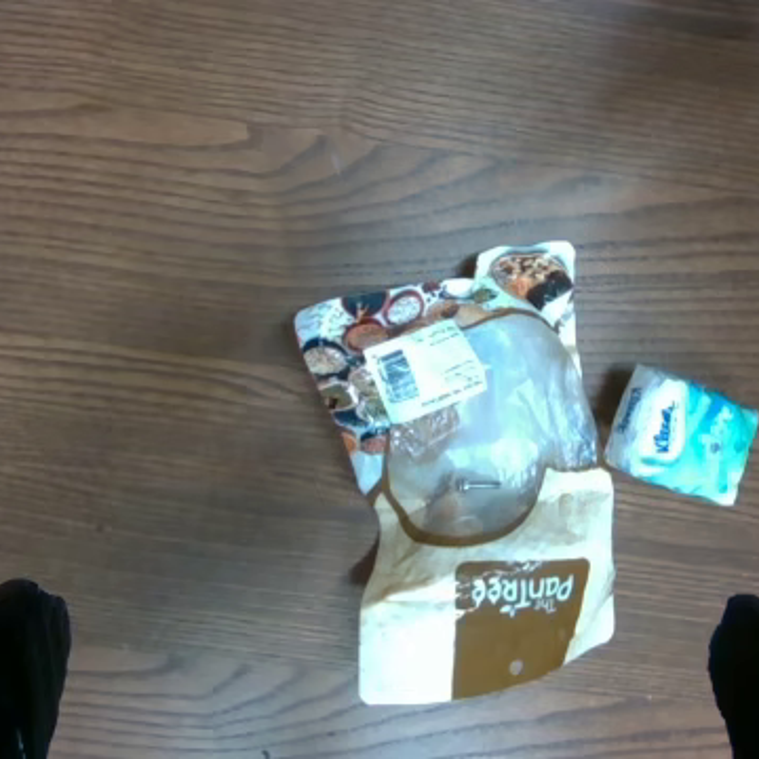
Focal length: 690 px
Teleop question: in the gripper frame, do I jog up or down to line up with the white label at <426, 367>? down
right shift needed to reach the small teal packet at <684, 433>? yes
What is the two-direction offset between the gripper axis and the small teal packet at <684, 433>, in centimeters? 14.6cm right / 9.7cm down
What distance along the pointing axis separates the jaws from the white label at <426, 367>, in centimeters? 21.6cm
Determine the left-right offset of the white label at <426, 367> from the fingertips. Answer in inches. 0.8in right
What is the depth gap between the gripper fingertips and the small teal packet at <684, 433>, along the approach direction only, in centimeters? 21.8cm
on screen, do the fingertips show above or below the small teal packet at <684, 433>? below
